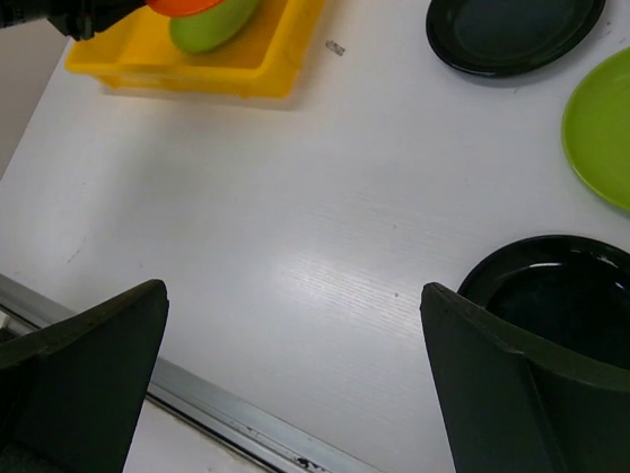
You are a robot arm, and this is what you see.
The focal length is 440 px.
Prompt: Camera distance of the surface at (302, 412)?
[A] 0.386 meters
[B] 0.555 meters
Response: A

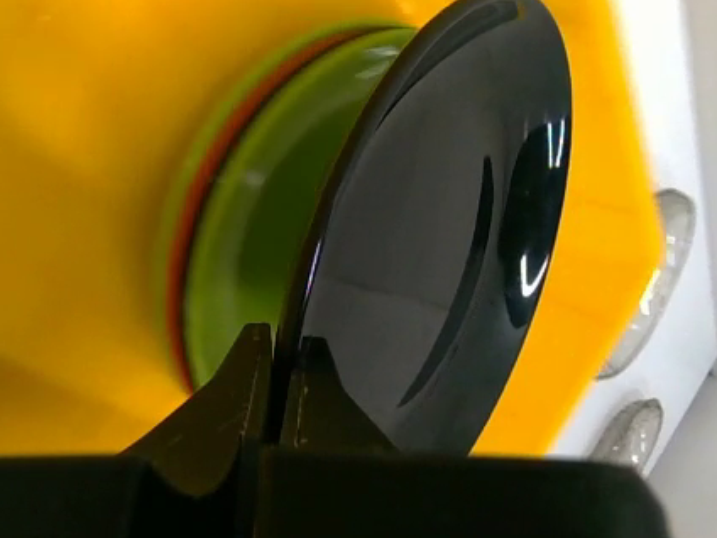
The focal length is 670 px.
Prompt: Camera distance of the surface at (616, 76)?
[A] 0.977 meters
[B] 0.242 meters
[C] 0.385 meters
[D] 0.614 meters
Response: B

